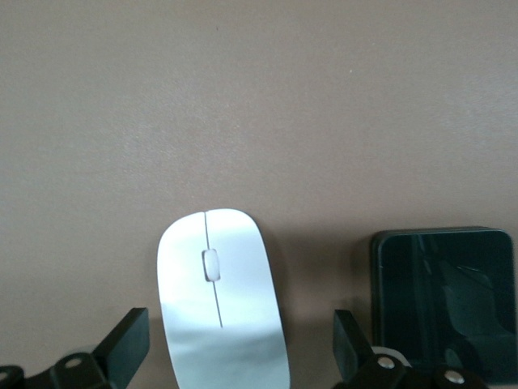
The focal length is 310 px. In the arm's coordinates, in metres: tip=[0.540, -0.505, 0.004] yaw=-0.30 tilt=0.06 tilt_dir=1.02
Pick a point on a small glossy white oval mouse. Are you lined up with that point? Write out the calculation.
Small glossy white oval mouse: at (221, 305)
Going straight down, the gripper lands at: (241, 316)
Offset right in the image ≈ -0.010 m
Offset up in the image ≈ 0.009 m
Image right, in the arm's axes = (cos(yaw), sin(yaw)) = (cos(-0.30), sin(-0.30)) = (0.955, -0.296)
Image up, in the arm's axes = (-sin(yaw), cos(yaw)) = (0.296, 0.955)
Move = offset right × image right + offset up × image up = -0.010 × (0.955, -0.296) + 0.009 × (0.296, 0.955) = (-0.007, 0.012) m
New position = tip + move = (0.540, -0.505) + (-0.007, 0.012) = (0.533, -0.493) m
Length of the move = √((-0.007)² + 0.012²) = 0.014 m
Lined up (within 0.02 m)? 0.014 < 0.02, so yes
